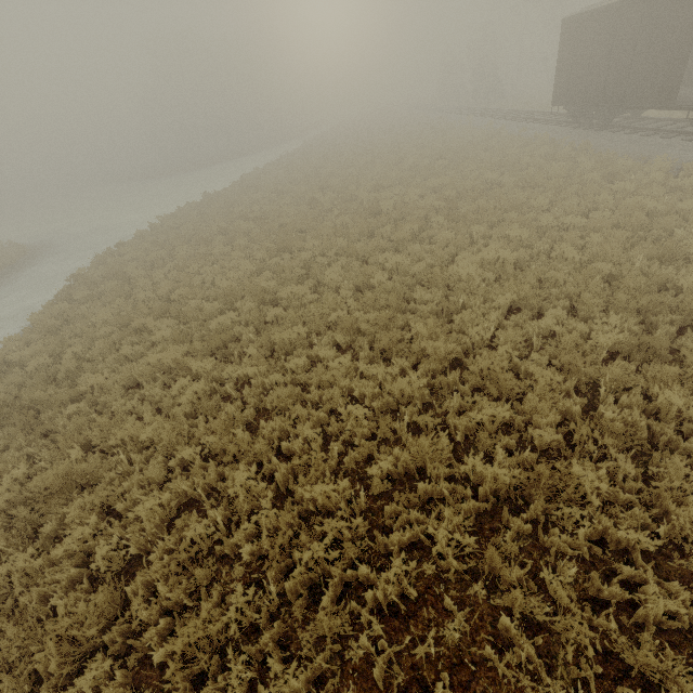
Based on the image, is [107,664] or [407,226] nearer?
[107,664]

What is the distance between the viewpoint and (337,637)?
3916 mm

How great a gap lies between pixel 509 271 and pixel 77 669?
33.9 ft

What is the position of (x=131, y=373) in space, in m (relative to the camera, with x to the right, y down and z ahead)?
(-5.36, 0.66, 8.64)

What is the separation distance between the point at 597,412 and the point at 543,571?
2.56 metres

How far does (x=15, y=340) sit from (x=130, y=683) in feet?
39.7

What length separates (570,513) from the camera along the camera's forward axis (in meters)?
4.45

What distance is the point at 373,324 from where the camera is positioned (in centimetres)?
788

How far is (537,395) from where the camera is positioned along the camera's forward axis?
572 cm

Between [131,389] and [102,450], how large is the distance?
6.32 feet

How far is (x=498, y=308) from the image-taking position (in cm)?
831

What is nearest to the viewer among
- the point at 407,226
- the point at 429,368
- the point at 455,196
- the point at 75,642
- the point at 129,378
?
the point at 75,642

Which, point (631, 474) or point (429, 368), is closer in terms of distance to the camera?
point (631, 474)

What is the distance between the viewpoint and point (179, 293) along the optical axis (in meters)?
11.5

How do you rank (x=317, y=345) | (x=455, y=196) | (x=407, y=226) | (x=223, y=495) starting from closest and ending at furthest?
(x=223, y=495) < (x=317, y=345) < (x=407, y=226) < (x=455, y=196)

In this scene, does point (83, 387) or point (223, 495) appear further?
point (83, 387)

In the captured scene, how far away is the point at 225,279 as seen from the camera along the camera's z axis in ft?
41.7

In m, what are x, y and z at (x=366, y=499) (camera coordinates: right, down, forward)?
(0.29, 2.19, 4.96)

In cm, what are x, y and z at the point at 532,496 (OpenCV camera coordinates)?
(245, 198, 457)
